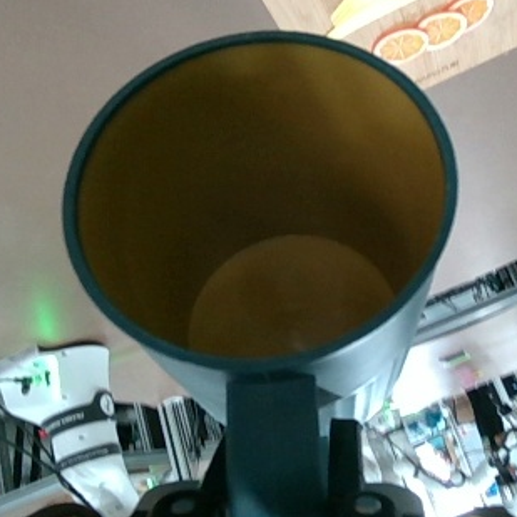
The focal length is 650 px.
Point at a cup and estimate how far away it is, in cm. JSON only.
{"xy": [261, 211], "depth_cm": 21.0}
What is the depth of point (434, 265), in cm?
12.9
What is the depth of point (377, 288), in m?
0.22
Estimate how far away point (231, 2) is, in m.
0.56
